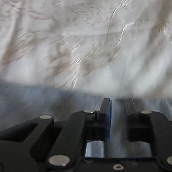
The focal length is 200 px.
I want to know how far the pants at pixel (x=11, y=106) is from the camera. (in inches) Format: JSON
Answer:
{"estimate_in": 8.5}
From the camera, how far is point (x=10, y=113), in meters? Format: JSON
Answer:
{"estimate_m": 0.212}
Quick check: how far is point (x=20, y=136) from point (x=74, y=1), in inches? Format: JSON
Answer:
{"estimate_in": 9.6}
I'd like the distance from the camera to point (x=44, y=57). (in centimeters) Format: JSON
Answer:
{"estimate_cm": 24.1}
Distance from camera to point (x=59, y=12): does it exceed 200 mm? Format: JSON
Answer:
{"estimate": true}
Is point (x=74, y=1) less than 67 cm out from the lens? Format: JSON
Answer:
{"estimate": true}
